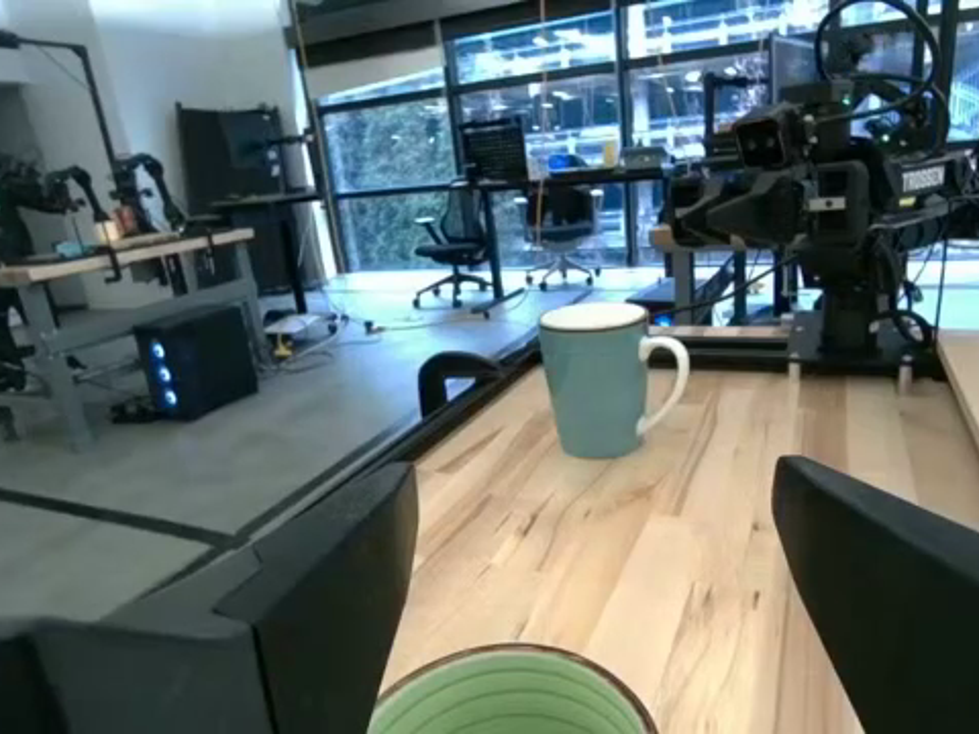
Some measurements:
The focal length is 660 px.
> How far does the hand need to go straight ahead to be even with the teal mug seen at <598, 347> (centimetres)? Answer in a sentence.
The gripper's remaining advance to be level with the teal mug seen at <598, 347> is 40.1 centimetres.
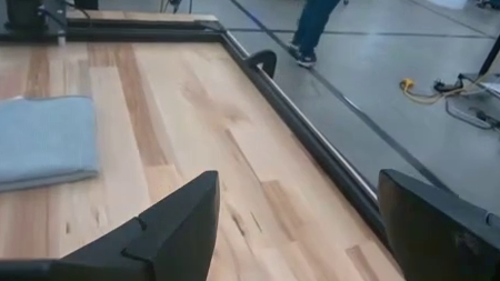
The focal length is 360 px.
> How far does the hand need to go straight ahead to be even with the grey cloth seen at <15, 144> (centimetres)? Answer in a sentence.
The gripper's remaining advance to be level with the grey cloth seen at <15, 144> is 26.6 centimetres.
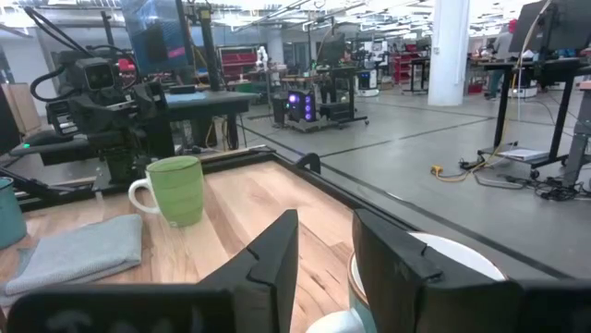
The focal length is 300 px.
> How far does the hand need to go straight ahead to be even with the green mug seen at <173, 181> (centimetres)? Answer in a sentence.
The gripper's remaining advance to be level with the green mug seen at <173, 181> is 33.5 centimetres.
